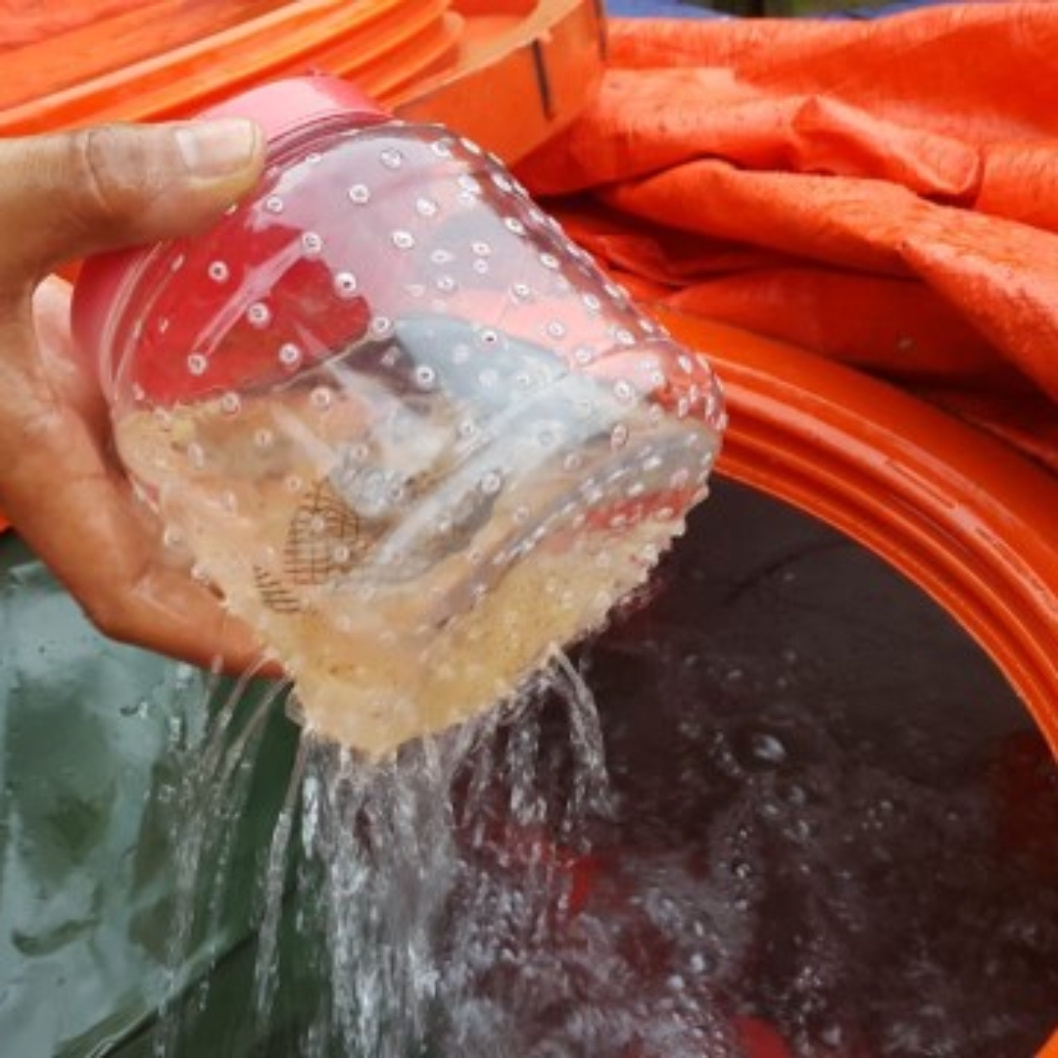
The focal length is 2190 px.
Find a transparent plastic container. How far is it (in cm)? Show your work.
Pixel: (398, 412)
Edges: (216, 113), (574, 636)
Size in the image = √((574 − 216)² + (636 − 113)²) = 634 px
Physical size ≈ 14.5 cm
Distance = focal length × physical size / size in the image = 2190 × 14.5 / 634 = 50.1 cm
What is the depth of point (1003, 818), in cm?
65.3
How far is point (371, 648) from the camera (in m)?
0.492
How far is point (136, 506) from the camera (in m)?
0.534
